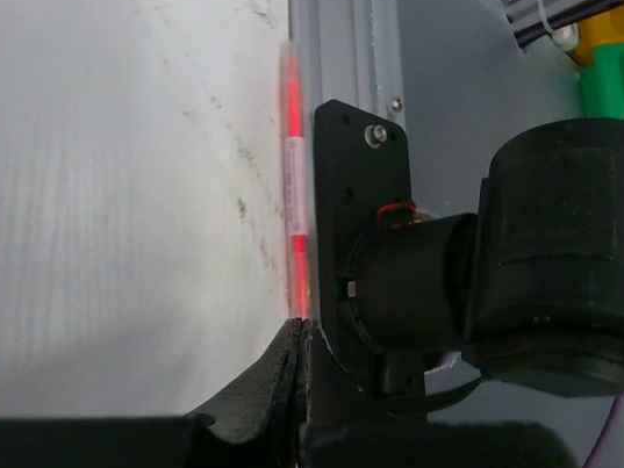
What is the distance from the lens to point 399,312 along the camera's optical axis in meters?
0.196

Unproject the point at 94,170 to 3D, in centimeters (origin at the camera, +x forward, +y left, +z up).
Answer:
(16.3, 7.7, 2.3)

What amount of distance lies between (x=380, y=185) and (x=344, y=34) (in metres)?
0.092

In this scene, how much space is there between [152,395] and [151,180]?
80mm

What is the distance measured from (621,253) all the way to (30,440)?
0.448ft

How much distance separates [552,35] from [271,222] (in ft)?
1.562

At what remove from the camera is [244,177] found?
207 mm

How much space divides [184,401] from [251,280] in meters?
0.057

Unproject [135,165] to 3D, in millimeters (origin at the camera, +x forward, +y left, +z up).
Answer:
(174, 66, 26)

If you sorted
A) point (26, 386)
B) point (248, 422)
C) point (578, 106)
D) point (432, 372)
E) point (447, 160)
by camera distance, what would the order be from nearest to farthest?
point (248, 422), point (26, 386), point (432, 372), point (447, 160), point (578, 106)

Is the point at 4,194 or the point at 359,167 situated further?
the point at 359,167

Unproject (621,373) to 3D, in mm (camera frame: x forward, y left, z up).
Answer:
(124, -88, -40)

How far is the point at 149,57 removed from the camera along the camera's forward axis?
0.184 meters

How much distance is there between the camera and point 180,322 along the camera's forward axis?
0.176 meters

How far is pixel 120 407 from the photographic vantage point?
0.513ft

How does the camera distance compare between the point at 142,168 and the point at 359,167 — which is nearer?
the point at 142,168

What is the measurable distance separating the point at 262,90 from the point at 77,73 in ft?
0.274

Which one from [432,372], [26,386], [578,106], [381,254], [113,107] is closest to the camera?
[26,386]

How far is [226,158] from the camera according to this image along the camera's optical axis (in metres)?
0.202

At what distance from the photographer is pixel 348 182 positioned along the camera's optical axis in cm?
23.5

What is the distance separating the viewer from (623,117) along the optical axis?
1.695 ft

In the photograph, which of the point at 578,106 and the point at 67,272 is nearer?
the point at 67,272

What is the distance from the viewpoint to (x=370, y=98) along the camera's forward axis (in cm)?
27.0
